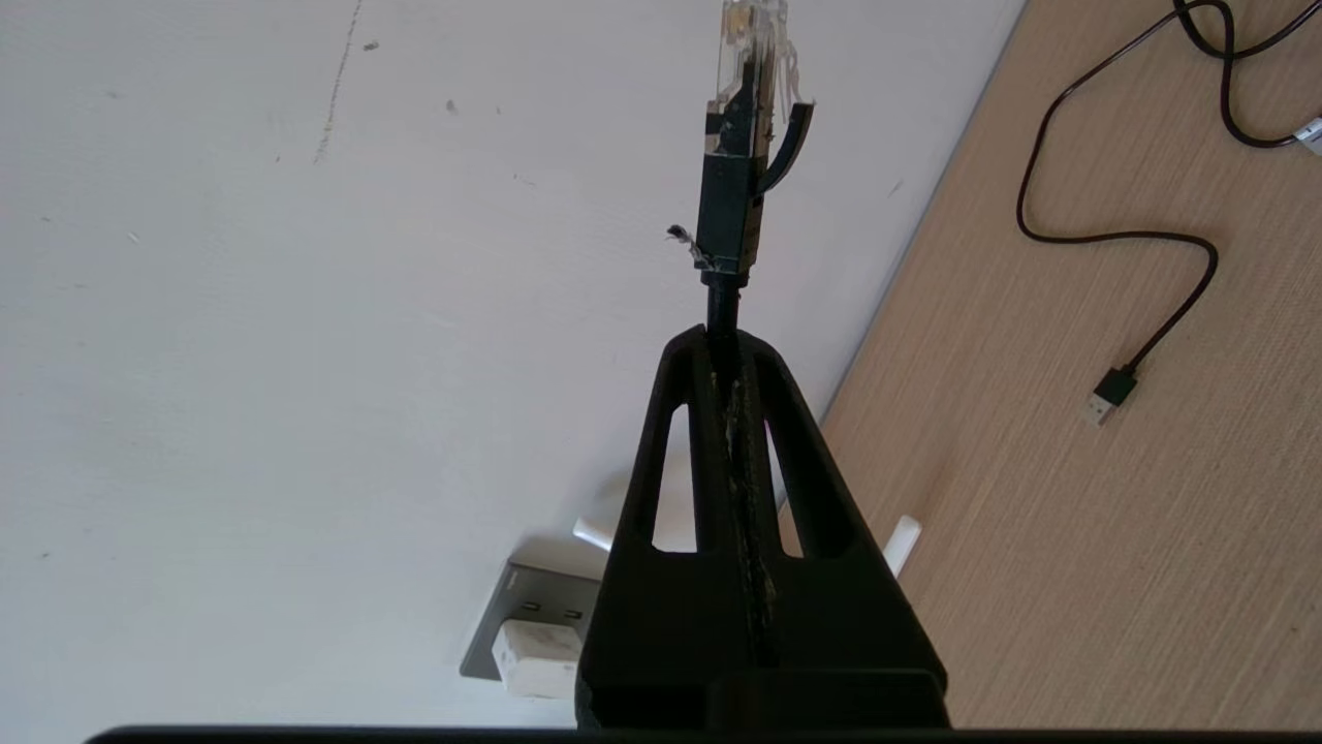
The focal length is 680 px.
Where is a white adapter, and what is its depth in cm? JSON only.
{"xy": [538, 658], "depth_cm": 43.2}
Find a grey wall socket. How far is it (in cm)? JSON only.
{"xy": [514, 601], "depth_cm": 45.1}
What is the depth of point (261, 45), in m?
0.334
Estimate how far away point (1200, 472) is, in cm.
30.0
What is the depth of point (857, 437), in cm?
47.6
